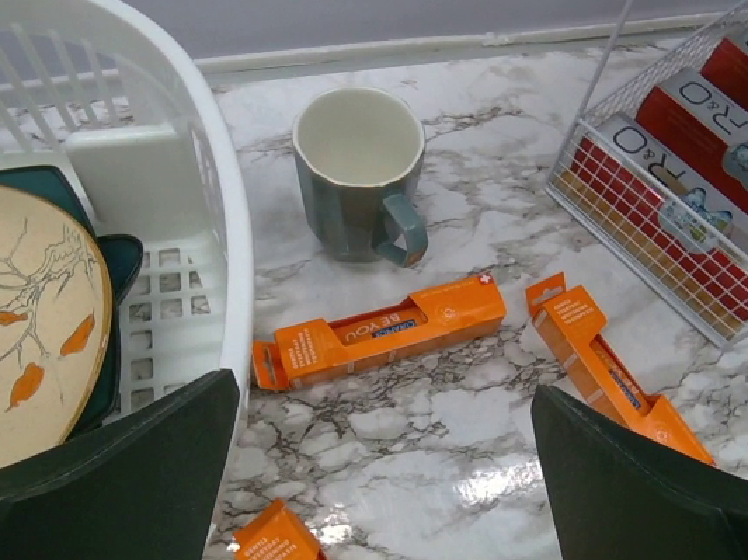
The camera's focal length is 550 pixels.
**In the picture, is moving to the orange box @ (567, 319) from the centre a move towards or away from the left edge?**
away from

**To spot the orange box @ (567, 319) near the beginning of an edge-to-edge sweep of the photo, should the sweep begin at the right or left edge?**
right

